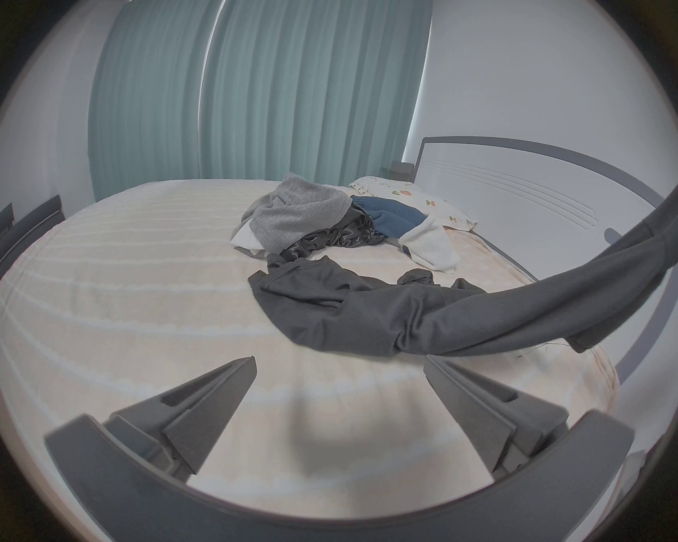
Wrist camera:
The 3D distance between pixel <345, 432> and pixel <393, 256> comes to 36cm.
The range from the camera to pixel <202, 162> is 115cm.
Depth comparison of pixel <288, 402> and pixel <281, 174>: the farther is pixel <281, 174>.
